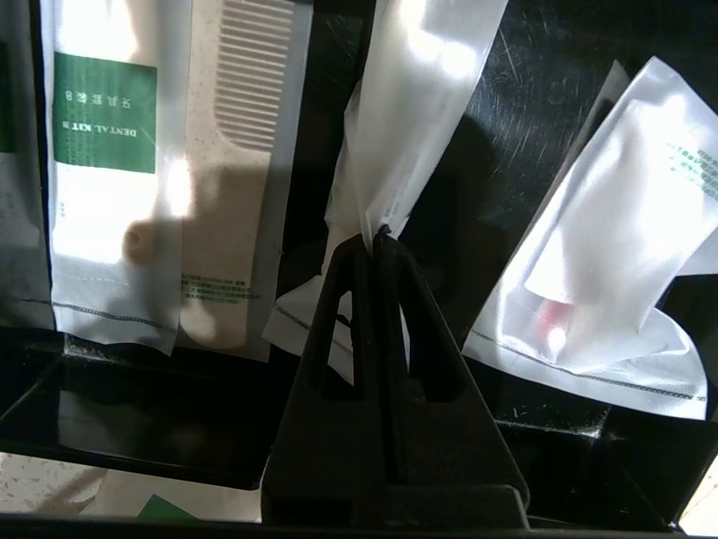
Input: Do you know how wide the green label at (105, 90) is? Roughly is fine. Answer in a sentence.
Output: The true width of the green label at (105, 90) is 0.03 m.
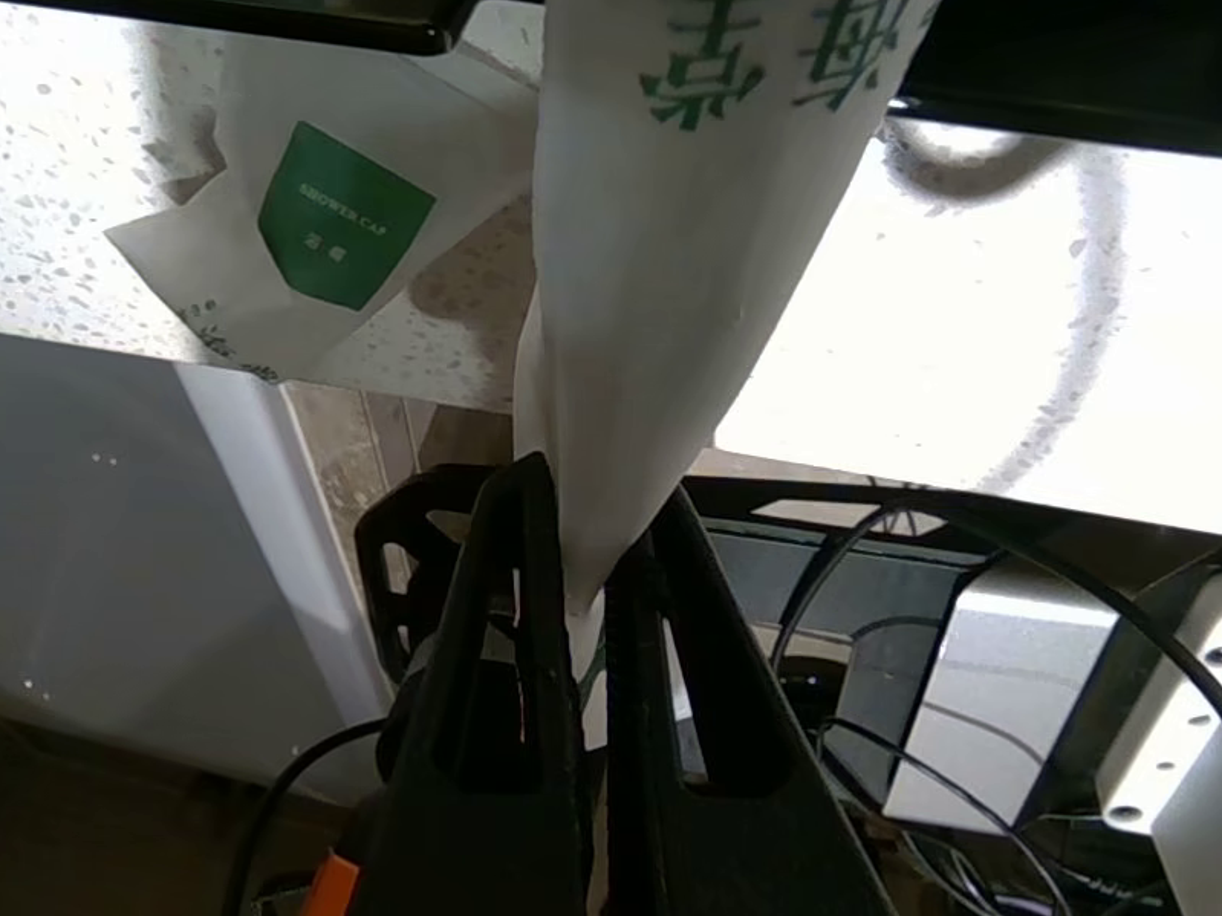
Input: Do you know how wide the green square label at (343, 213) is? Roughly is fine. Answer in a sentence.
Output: The true width of the green square label at (343, 213) is 0.03 m.
